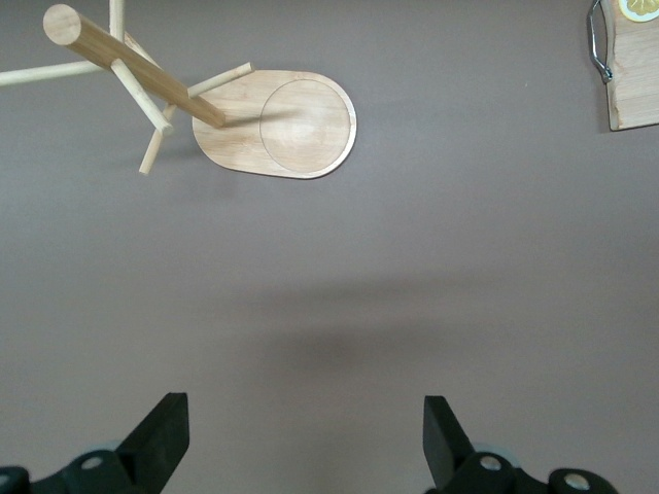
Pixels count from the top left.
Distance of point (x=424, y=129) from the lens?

20.4 inches

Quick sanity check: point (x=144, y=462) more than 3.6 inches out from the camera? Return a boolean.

True

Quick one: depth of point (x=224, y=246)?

21.7 inches

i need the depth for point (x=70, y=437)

23.7 inches

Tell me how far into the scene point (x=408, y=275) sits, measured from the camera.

21.4 inches

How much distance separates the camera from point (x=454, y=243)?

21.0 inches

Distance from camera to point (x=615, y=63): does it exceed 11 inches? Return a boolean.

True

